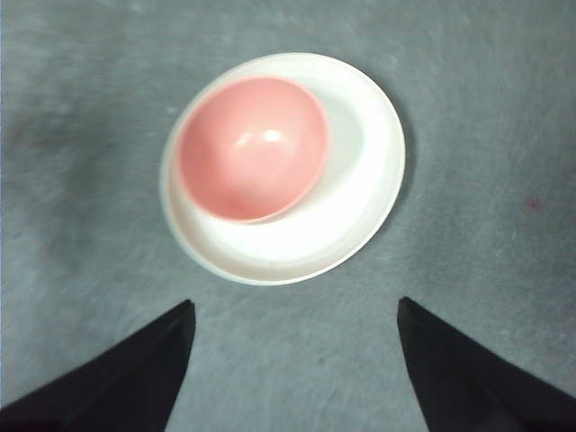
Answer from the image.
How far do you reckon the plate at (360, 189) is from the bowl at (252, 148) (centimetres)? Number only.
10.8
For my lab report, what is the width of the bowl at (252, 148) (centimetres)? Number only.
12.5
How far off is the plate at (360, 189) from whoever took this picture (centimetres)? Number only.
33.8
